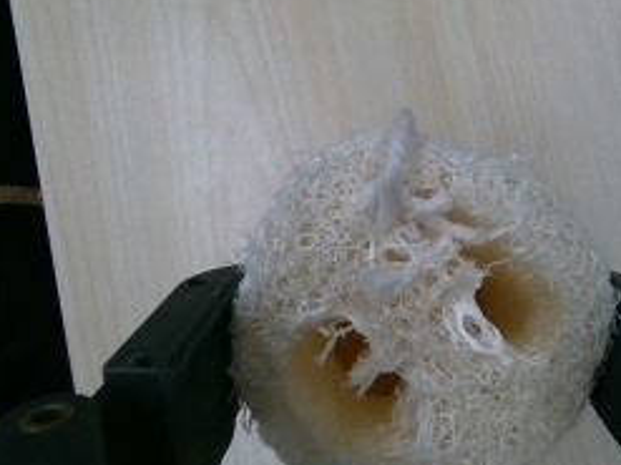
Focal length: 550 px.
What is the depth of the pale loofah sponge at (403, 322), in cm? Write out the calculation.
Actual span ≈ 5.3 cm
Endpoints: (265, 441), (551, 196)
Span in pixels = sqrt((551 - 265)^2 + (441 - 196)^2) = 377 px
Depth = focal length * actual span / span in pixels = 550 * 5.3 / 377 = 7.7 cm
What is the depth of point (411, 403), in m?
0.073
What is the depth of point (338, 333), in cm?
7.3
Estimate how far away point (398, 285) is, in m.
0.070
